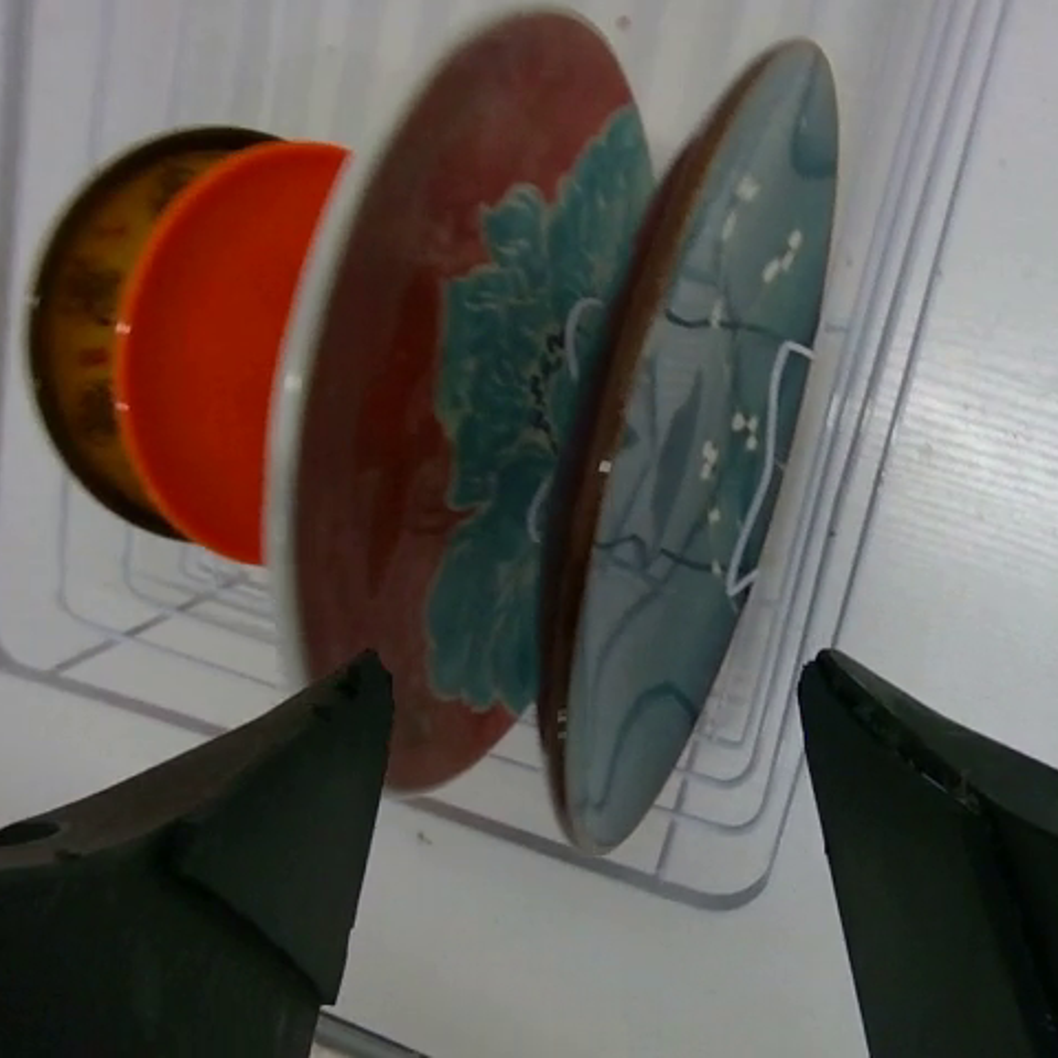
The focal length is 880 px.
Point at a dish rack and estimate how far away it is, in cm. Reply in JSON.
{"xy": [115, 616], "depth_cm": 44.1}
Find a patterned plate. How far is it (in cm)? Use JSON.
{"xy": [468, 258], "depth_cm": 19.6}
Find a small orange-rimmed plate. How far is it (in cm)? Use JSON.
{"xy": [100, 232], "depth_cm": 25.9}
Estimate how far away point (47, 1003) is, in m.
0.06
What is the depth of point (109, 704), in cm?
45.0
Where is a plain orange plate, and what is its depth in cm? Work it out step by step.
Position in the image: (208, 296)
Opposite edges: (172, 520), (250, 149)
Span in pixels = √((250 − 172)² + (520 − 149)²) = 379 px
Real span ≈ 11.2 cm
Distance from the camera = focal length × real span ÷ span in pixels = 880 × 11.2 ÷ 379 = 26.0 cm
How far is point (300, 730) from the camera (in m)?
0.11
